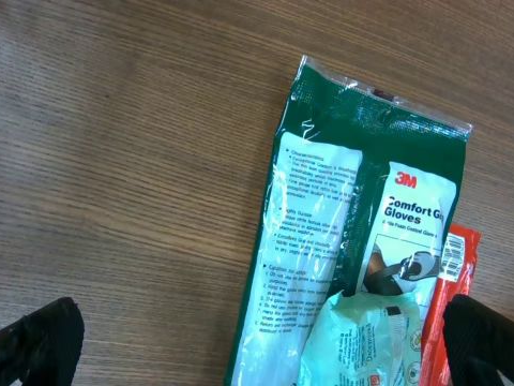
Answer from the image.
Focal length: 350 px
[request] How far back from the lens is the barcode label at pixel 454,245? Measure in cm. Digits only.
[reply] 23.8
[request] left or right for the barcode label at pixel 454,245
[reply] right
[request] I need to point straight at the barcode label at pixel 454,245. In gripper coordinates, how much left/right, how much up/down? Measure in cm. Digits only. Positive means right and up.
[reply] [13.0, -6.4]
